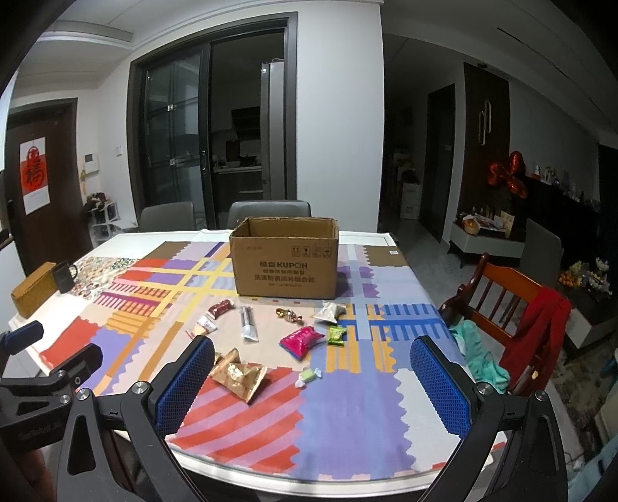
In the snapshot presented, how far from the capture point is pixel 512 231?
6.618ft

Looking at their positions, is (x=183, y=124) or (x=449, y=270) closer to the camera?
(x=183, y=124)

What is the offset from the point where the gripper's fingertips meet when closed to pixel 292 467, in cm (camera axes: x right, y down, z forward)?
(-2.6, 21.7, 9.0)

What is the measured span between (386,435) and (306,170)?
1.584 meters

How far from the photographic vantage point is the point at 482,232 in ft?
6.589

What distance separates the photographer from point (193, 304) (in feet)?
1.709

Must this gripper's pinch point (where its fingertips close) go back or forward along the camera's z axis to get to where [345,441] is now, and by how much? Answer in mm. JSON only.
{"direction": "forward", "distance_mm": 126}

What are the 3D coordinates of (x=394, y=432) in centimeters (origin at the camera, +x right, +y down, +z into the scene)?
(11.4, 23.3, 26.1)

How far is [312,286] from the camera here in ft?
1.732

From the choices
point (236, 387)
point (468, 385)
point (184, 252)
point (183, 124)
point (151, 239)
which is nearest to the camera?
point (468, 385)

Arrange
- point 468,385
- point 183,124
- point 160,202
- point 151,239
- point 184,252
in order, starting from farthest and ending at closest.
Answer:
point 160,202
point 183,124
point 151,239
point 184,252
point 468,385

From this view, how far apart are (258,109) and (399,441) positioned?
4.012 meters

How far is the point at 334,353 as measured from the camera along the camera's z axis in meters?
0.406

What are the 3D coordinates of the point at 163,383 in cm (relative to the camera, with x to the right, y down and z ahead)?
(-5.6, 4.4, 6.9)

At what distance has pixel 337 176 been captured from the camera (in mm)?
1566

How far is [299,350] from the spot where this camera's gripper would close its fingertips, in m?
0.282

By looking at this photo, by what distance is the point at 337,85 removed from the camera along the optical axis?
4.099ft

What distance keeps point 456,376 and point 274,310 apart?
0.463 m

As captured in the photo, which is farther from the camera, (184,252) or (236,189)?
(236,189)

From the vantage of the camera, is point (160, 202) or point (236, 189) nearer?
point (160, 202)

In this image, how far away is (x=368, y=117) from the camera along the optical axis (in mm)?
1347

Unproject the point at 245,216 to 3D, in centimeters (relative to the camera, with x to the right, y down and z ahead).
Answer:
(-29.6, -21.9, 100.0)

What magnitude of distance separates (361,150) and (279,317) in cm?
137.9

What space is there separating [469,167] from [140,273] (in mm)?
2882

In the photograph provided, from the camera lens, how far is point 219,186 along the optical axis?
3.551 meters

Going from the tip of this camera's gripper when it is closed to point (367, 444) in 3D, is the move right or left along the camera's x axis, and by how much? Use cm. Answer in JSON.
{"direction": "right", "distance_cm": 7.3}

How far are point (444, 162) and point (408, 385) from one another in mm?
3134
